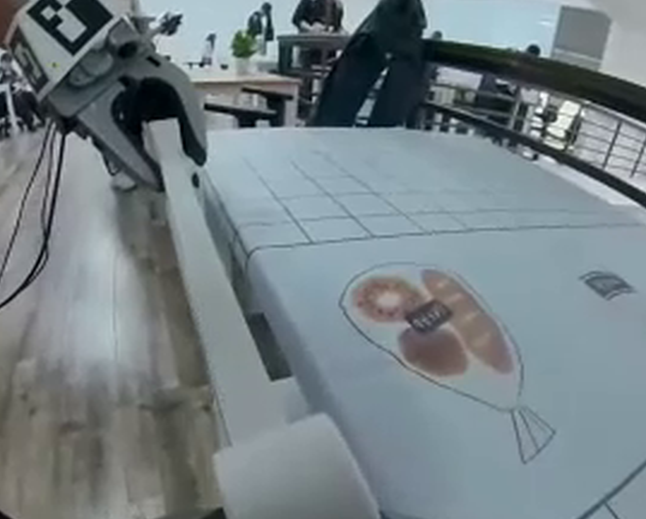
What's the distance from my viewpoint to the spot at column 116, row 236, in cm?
186.9
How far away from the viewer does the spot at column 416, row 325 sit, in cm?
27.1
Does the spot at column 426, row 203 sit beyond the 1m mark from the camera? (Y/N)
N
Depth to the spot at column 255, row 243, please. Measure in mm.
352
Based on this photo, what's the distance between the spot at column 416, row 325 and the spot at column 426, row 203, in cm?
26.9
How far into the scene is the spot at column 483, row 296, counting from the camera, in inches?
12.5
